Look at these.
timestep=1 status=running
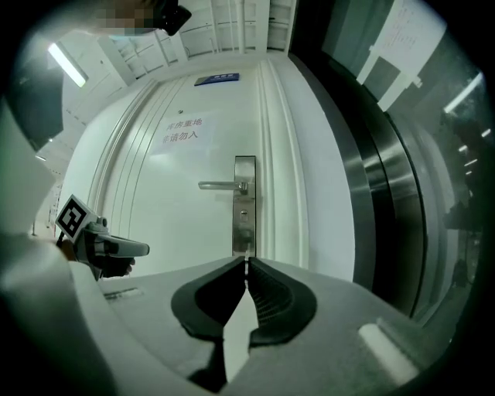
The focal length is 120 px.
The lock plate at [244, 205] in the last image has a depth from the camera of 34 cm.
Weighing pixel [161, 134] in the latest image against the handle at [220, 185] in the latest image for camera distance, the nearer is the handle at [220, 185] in the latest image.
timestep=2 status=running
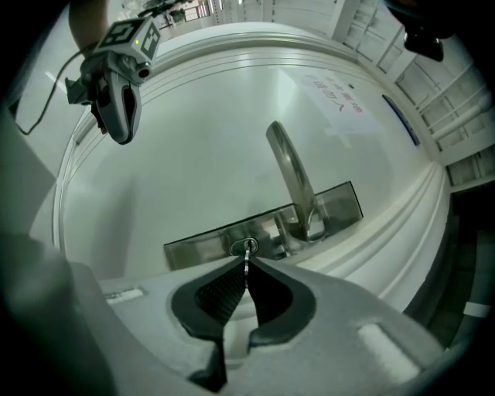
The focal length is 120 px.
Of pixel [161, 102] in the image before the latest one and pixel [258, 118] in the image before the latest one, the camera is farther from pixel [161, 102] in the image before the latest one.
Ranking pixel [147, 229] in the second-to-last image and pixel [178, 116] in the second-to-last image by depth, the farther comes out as pixel [178, 116] in the second-to-last image.
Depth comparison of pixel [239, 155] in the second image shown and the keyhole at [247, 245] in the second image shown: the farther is pixel [239, 155] in the second image shown.
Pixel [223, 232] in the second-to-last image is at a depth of 33 cm.
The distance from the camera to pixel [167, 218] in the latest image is 17 cm.
